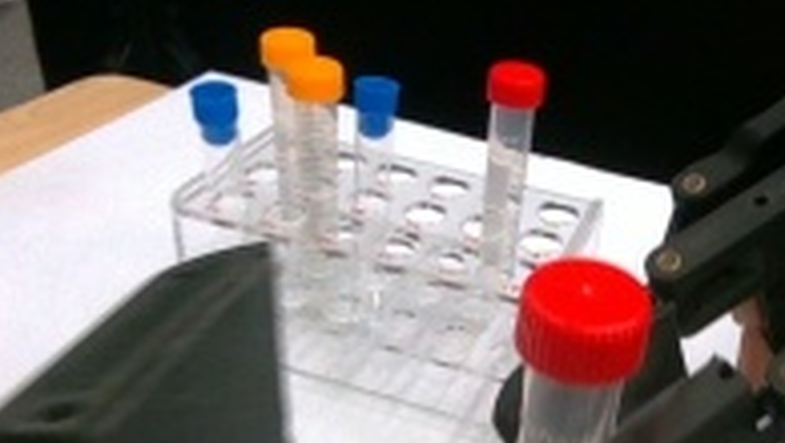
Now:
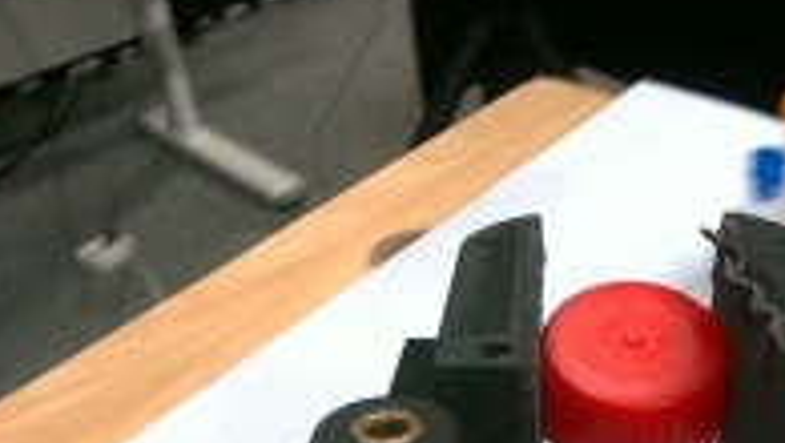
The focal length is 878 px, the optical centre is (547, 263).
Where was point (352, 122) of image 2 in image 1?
out of view
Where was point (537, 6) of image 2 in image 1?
[182, 33]
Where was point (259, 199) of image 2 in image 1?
out of view
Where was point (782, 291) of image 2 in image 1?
on the gripper
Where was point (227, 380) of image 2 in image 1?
out of view
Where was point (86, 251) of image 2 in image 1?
out of view
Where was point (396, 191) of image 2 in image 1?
out of view
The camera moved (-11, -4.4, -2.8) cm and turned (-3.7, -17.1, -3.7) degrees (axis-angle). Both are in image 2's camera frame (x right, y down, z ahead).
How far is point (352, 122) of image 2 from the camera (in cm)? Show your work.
Match in image 1: out of view, so can't triangulate
Estimated depth ≈ 193.5 cm
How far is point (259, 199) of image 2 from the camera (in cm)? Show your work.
Match in image 1: out of view, so can't triangulate
Estimated depth ≈ 169.6 cm
